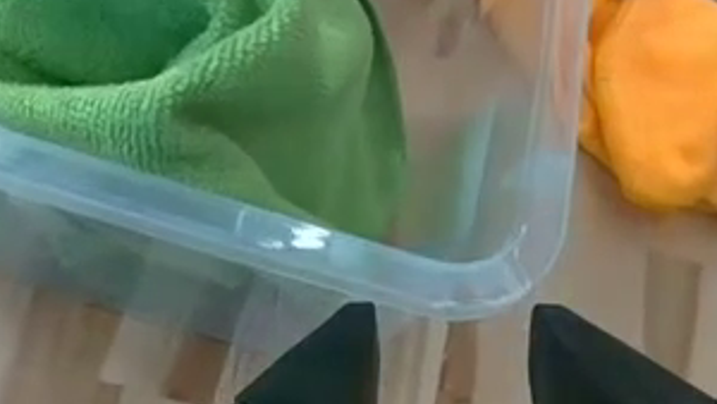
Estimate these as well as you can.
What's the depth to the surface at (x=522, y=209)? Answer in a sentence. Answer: The surface at (x=522, y=209) appears at a camera distance of 19.7 cm.
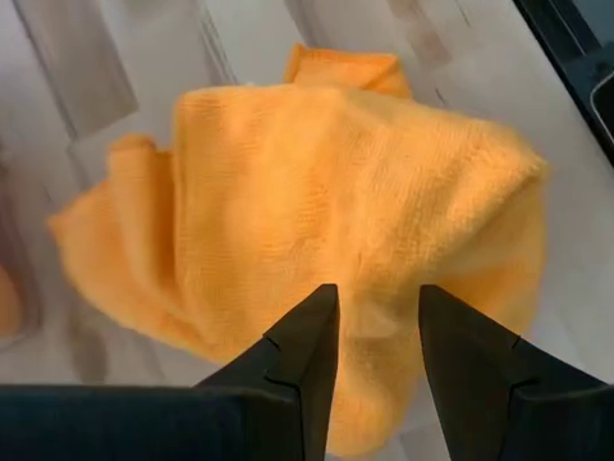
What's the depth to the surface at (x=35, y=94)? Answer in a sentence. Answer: The surface at (x=35, y=94) appears at a camera distance of 23.0 cm.
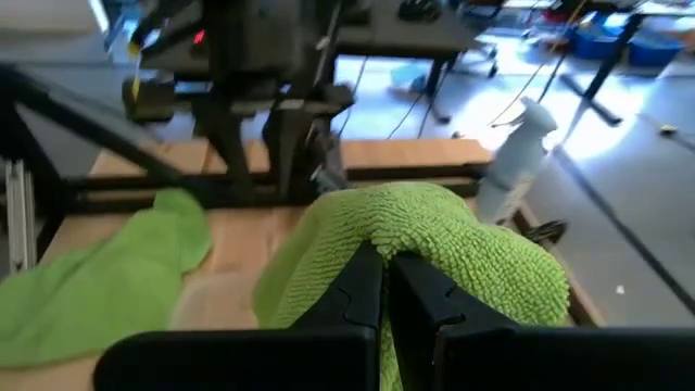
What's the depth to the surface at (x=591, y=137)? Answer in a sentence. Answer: The surface at (x=591, y=137) appears at a camera distance of 251.9 cm.
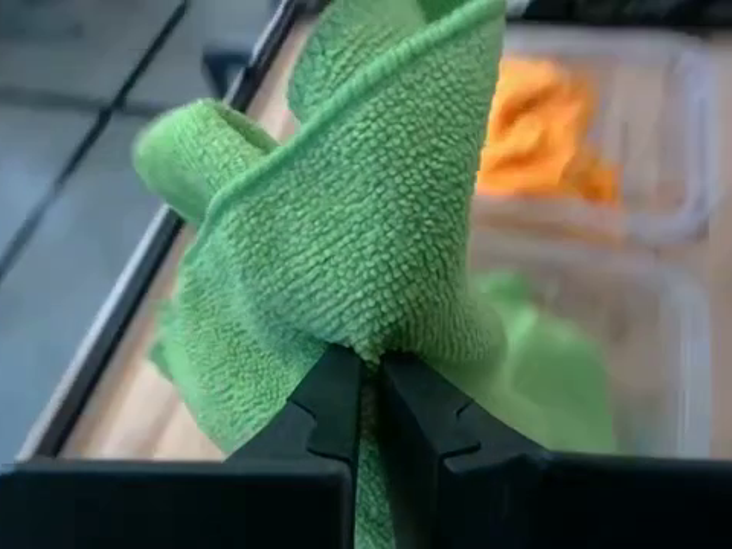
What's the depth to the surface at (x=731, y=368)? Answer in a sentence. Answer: The surface at (x=731, y=368) appears at a camera distance of 42.7 cm.
